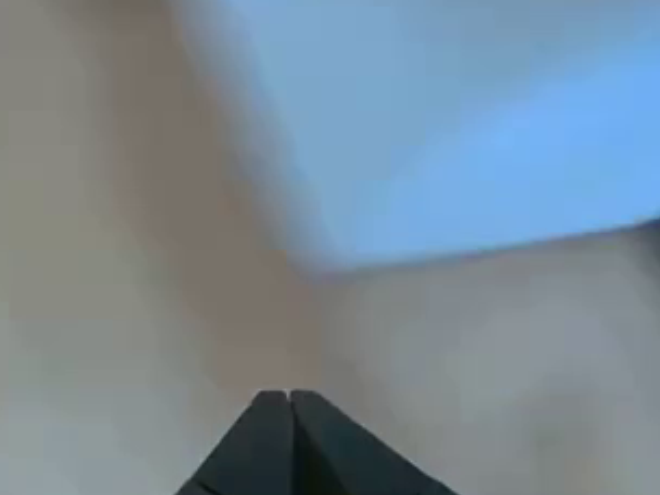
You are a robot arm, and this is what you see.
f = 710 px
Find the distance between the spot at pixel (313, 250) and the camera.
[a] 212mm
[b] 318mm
b
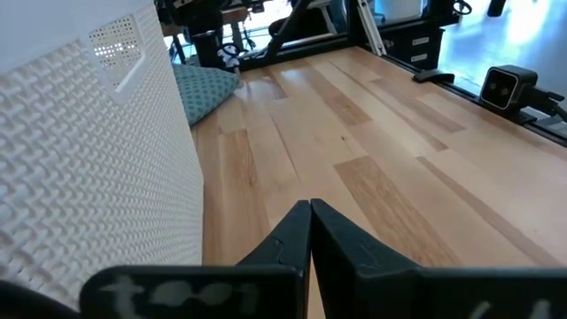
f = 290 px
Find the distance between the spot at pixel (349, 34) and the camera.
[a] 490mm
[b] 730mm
b
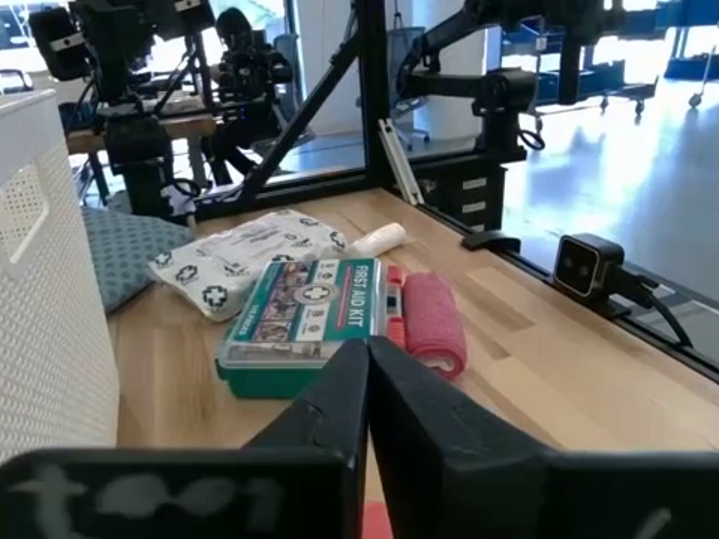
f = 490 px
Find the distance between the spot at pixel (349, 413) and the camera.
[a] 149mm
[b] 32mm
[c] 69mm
c
